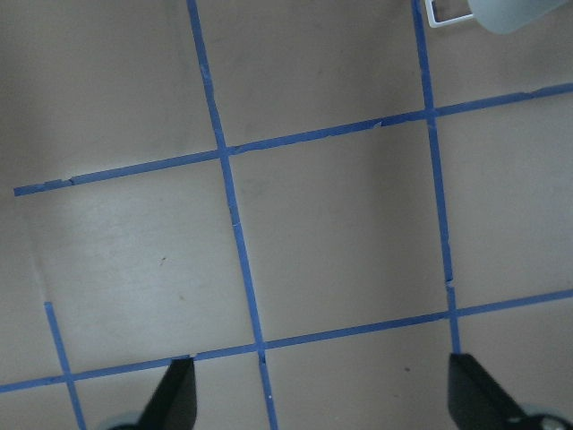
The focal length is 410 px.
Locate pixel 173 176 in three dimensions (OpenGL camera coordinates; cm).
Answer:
(-13.6, 4.2, -47.5)

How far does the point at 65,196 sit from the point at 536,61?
1.813 ft

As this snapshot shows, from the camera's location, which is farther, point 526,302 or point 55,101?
point 526,302

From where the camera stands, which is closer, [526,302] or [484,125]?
[484,125]

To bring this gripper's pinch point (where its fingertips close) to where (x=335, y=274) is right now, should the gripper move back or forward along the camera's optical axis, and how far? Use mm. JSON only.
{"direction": "forward", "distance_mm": 334}

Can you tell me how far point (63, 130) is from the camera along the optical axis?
1.532 ft

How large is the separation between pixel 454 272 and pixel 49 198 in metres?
0.48

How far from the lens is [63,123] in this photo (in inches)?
18.34

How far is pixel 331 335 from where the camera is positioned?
1.662 feet

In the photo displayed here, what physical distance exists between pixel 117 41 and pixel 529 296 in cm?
55.9

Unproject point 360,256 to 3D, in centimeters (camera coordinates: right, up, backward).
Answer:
(8.1, -5.3, -49.0)

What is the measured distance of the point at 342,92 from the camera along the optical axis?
0.46 meters

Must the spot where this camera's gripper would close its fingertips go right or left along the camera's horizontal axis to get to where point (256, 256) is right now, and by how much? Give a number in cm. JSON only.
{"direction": "left", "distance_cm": 5.3}

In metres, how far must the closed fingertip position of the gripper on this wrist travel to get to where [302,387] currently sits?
0.39

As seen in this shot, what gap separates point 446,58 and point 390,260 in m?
0.23

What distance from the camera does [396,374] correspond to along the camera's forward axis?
1.688ft

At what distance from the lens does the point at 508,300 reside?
19.62 inches

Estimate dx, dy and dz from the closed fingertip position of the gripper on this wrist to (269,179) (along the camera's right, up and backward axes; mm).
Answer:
(-37, 98, -316)

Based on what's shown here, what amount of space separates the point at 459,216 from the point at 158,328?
385 millimetres

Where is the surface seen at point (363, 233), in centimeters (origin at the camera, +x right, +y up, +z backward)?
(8.5, -2.5, -48.6)

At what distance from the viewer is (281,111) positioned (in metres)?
0.46

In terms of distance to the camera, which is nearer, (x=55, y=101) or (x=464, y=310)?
(x=55, y=101)

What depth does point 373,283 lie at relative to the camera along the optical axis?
1.627 feet

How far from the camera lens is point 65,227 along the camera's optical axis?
19.11 inches

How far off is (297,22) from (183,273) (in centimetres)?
31.3
